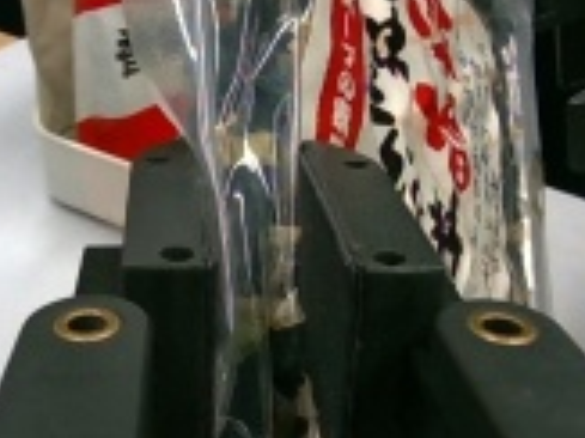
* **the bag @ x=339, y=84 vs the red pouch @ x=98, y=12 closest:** bag
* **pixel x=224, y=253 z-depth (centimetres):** 9.7
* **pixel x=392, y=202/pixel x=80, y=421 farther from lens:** pixel x=392, y=202
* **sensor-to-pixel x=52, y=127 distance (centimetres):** 42.0
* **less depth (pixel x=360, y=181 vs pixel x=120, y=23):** pixel x=360, y=181
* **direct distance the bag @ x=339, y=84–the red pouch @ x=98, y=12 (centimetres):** 28.7
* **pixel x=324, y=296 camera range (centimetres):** 9.0
